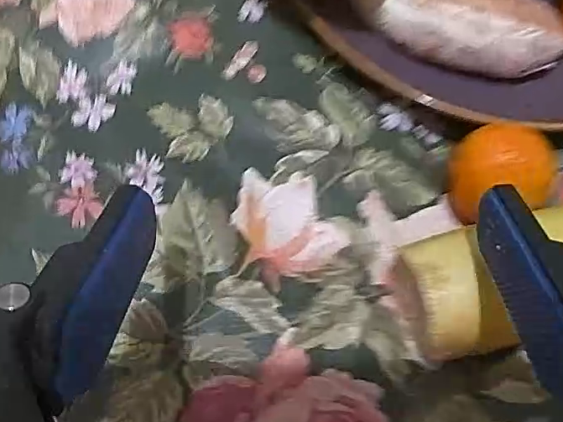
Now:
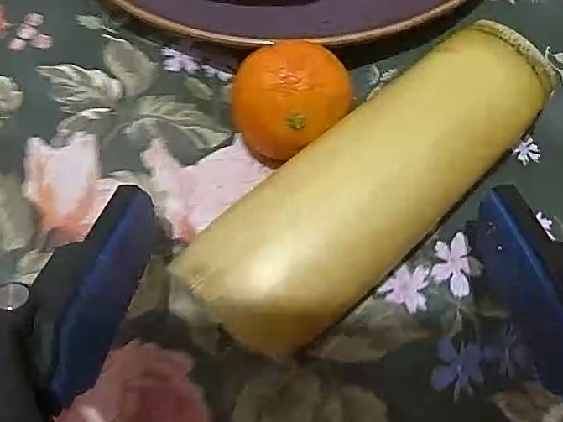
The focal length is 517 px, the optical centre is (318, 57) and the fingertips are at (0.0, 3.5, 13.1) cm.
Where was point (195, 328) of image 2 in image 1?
[386, 362]
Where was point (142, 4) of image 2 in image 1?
[376, 61]
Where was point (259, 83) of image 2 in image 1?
[487, 160]
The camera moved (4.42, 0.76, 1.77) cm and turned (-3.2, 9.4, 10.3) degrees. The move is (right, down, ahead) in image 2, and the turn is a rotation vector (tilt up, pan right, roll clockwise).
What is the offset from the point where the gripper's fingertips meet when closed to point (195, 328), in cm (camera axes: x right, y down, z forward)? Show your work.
In image 1: (386, 362)
Lens distortion: too large to triangulate
Depth ≈ 11.4 cm
Right of the camera ≈ -3.1 cm
Down from the camera ≈ 6.8 cm
Offset = (right, down, depth) − fingertips = (-3.1, 6.8, 11.4) − (0.0, 3.5, 13.1) = (-3.1, 3.3, -1.7) cm
If I closed now, would that point be between the fingertips? no
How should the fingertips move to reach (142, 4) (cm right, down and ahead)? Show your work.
In image 1: (376, 61)
Lens distortion: small
Corrected for the turn = (376, 61) rotated by (3.2, -9.4, -10.3) degrees = (289, 29)
Disparity in x = 289 − 142 = 147 px
Pixels from centre = 289 − 318 = -29 px
Depth = (focal length × move right − pixels from centre × move ahead) / disparity = (517 × 4.42 − (-29) × 1.77) / 147 = (2285.14 − (-51.33)) / 147 = 2336.47 / 147 = 15.9 cm
Right of the camera ≈ -5.7 cm
Down from the camera ≈ -1.7 cm
Offset = (right, down, depth) − fingertips = (-5.7, -1.7, 15.9) − (0.0, 3.5, 13.1) = (-5.7, -5.2, 2.8) cm
If I closed now, would that point be between the fingertips? no
